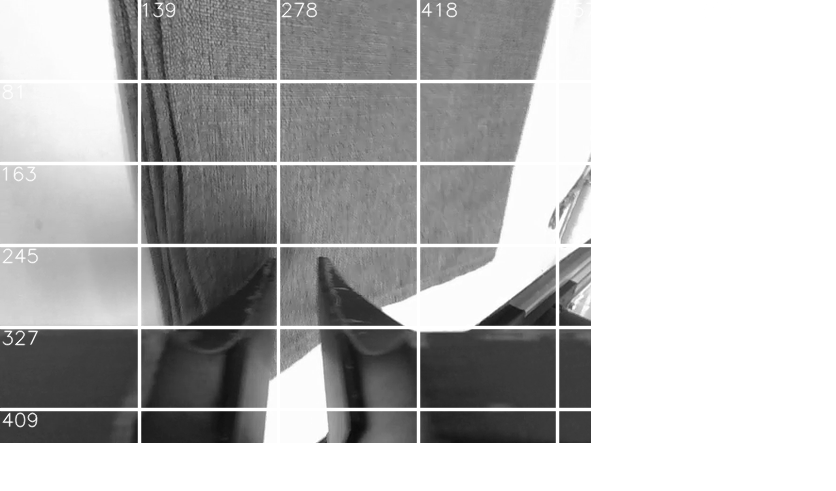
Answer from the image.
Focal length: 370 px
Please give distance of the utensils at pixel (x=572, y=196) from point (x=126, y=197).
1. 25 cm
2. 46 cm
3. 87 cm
2
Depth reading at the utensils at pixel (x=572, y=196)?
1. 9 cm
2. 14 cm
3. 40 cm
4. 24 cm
3
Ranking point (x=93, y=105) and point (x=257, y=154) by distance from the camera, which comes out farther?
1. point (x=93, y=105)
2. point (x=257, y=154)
2
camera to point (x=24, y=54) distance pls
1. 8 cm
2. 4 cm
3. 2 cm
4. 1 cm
1
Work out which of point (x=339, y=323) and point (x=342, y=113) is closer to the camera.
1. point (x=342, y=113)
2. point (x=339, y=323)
2
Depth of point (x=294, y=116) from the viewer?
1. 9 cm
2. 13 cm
2
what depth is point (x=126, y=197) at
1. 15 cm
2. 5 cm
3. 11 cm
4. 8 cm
3
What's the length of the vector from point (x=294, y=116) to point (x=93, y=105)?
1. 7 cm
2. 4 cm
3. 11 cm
1
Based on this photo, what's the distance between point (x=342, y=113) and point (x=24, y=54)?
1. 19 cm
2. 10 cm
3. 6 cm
2
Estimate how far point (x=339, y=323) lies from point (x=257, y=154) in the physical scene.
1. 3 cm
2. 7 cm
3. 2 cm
2
